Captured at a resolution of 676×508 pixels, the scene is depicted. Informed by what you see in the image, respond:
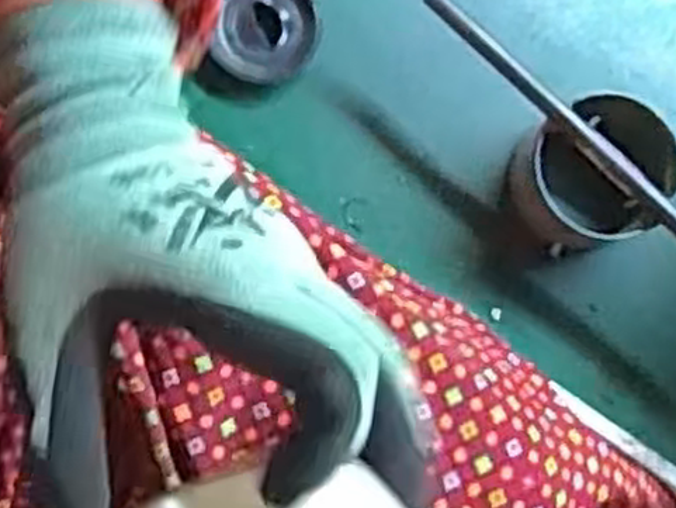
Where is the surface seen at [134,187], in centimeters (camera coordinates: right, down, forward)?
(-5.8, -1.9, 29.2)

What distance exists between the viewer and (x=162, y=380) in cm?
43.8

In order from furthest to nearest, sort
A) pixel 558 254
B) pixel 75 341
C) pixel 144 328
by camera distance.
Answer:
pixel 558 254
pixel 144 328
pixel 75 341

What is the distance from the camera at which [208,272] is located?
0.279m

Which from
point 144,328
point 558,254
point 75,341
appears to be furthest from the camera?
point 558,254

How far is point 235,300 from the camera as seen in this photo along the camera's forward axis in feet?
0.910

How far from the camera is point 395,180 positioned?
0.578 metres

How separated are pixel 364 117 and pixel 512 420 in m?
0.198

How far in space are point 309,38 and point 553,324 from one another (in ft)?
0.670

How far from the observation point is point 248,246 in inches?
11.25

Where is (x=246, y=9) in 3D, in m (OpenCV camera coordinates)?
(-0.050, -0.133, 0.558)

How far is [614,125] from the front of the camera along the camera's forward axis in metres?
0.534

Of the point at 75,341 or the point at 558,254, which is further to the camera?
the point at 558,254

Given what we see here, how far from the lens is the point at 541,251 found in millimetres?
573

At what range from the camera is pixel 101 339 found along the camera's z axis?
288mm

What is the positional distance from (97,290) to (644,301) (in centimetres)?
36.9

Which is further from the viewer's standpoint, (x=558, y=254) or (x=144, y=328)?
(x=558, y=254)

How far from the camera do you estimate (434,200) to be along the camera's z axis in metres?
0.577

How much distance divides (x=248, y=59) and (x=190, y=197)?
275 mm

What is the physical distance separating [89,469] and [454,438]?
202 millimetres

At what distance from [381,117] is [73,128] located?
29.5 centimetres

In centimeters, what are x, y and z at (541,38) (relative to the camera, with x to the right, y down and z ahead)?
(11.4, -12.1, 58.8)
